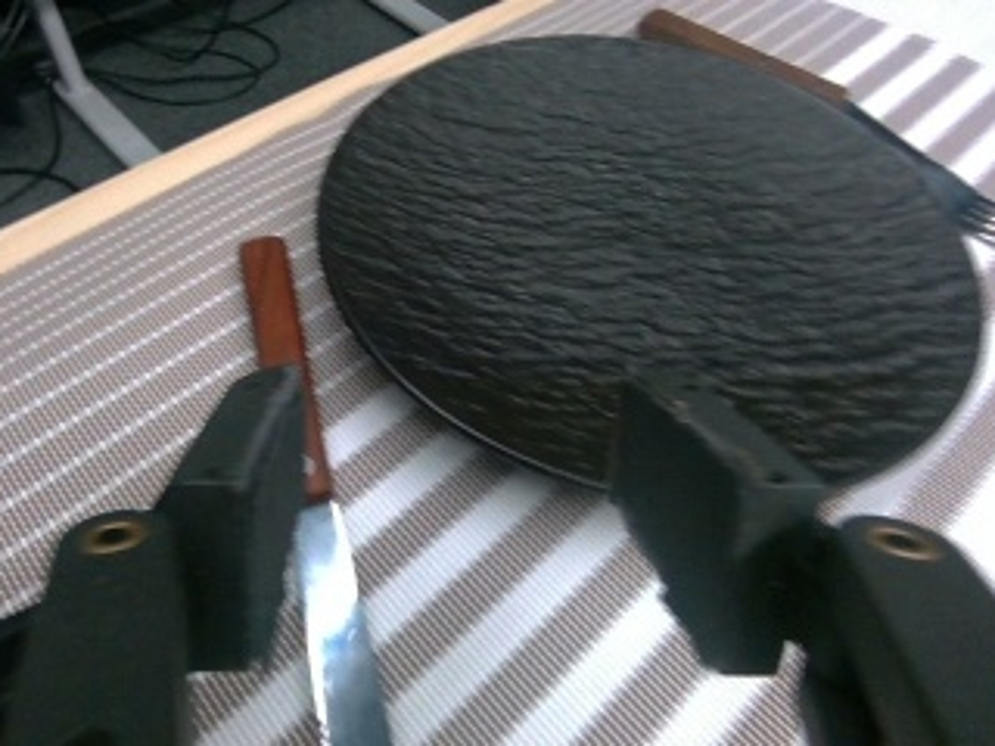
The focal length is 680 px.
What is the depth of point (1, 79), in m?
1.18
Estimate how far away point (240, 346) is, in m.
0.21
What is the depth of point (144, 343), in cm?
21.4
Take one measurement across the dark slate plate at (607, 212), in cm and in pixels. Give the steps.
Physical span ≈ 20.2 cm
Edges: (324, 261), (968, 261)
Apparent span = 968 − 324 = 644 px
